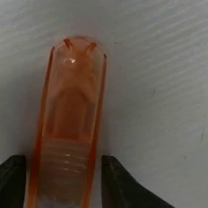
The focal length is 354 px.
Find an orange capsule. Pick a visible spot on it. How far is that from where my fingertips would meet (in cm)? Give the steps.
Where the fingertips would meet: at (62, 163), depth ≈ 14.9 cm
Orange capsule: at (66, 138), depth ≈ 13.5 cm
Ahead = object depth − fingertip depth = 13.5 − 14.9 = -1.4 cm
Right of the fingertips ≈ 0.2 cm
Down from the fingertips ≈ -1.1 cm
Total distance = √(ahead² + right² + down²) = √((-1.4)² + 0.2² + (-1.1)²) = 1.8 cm
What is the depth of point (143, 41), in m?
0.13
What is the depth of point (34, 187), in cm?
14.5
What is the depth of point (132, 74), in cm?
13.5
